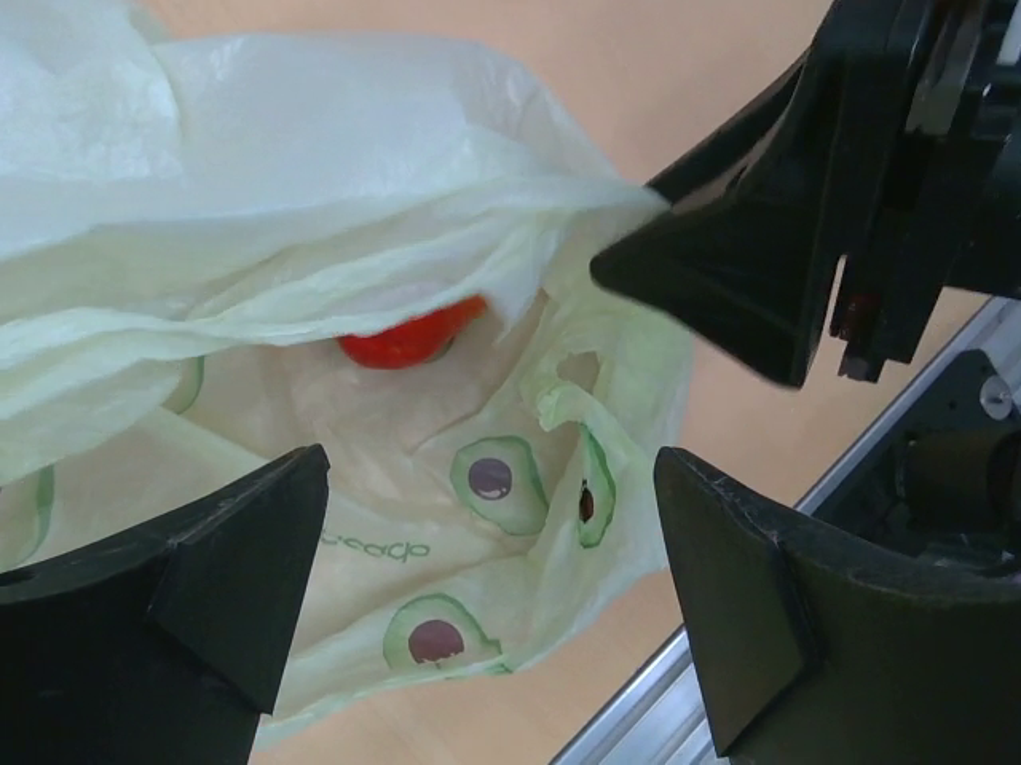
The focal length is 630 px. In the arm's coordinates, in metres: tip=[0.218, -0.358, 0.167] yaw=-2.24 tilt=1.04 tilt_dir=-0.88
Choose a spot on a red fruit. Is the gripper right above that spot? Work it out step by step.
Red fruit: pixel (412, 343)
Spot straight below the gripper: (393, 461)
Error right in the picture ≈ 0.002 m
Error up in the picture ≈ 0.052 m
Picture right, in the arm's axes = (cos(yaw), sin(yaw)) = (cos(-2.24), sin(-2.24)) = (-0.620, -0.784)
Picture up, in the arm's axes = (-sin(yaw), cos(yaw)) = (0.784, -0.620)
Move = error right · picture right + error up · picture up = 0.002 · (-0.620, -0.784) + 0.052 · (0.784, -0.620) = (0.040, -0.034) m
Target = tip + move = (0.218, -0.358) + (0.040, -0.034) = (0.258, -0.392) m
Distance to move = √(0.040² + (-0.034)²) = 0.052 m
Lined up (within 0.02 m)? 0.052 ≥ 0.02, so no
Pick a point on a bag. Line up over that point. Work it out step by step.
Bag: pixel (466, 517)
Spot straight below the gripper: (393, 461)
Error right in the picture ≈ 0.035 m
Error up in the picture ≈ -0.027 m
Picture right, in the arm's axes = (cos(yaw), sin(yaw)) = (cos(-2.24), sin(-2.24)) = (-0.620, -0.784)
Picture up, in the arm's axes = (-sin(yaw), cos(yaw)) = (0.784, -0.620)
Move = error right · picture right + error up · picture up = 0.035 · (-0.620, -0.784) + (-0.027) · (0.784, -0.620) = (-0.043, -0.011) m
Target = tip + move = (0.218, -0.358) + (-0.043, -0.011) = (0.175, -0.369) m
Distance to move = √((-0.043)² + (-0.011)²) = 0.044 m
Lined up before the move (within 0.02 m)? 0.044 ≥ 0.02, so no
